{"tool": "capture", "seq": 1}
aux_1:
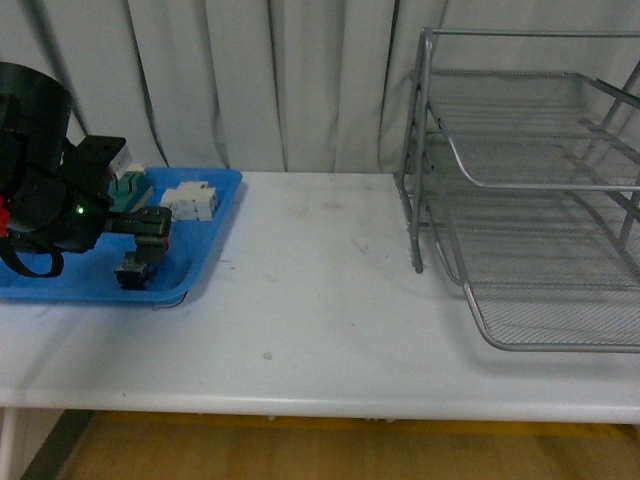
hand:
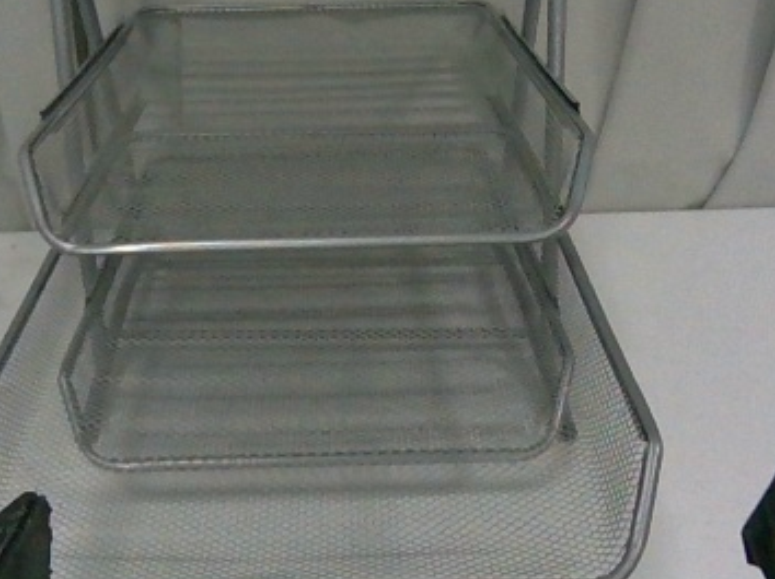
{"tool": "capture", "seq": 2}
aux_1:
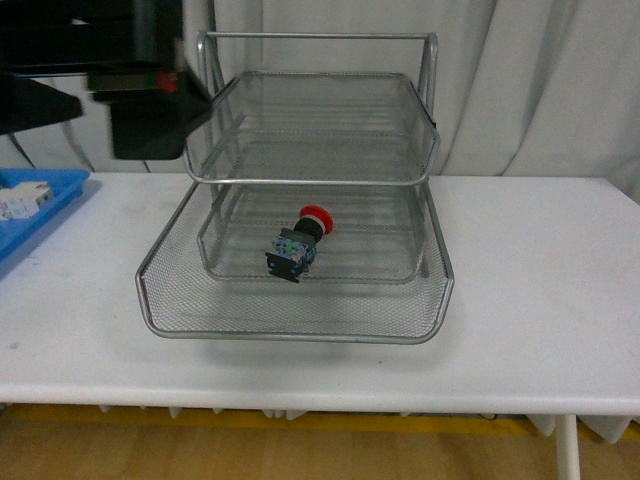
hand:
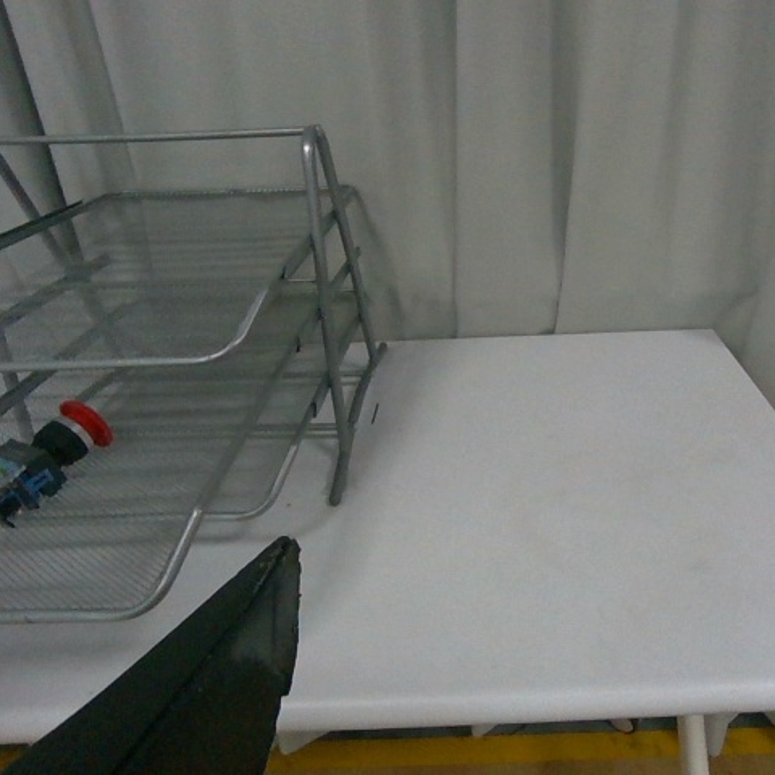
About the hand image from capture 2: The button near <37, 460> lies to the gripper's left.
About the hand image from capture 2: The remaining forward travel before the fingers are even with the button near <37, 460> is 231 mm.
